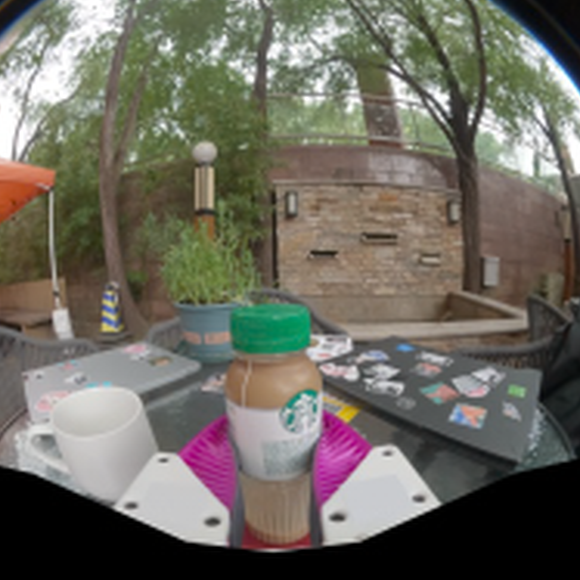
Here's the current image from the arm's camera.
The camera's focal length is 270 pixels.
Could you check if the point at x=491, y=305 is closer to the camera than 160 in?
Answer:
yes
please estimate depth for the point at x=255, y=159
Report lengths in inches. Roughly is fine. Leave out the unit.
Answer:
106
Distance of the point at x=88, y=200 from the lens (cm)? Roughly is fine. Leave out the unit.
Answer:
272
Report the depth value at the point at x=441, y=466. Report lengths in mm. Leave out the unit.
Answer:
192
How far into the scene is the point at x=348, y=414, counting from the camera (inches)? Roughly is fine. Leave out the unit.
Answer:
12
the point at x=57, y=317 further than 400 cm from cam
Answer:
no
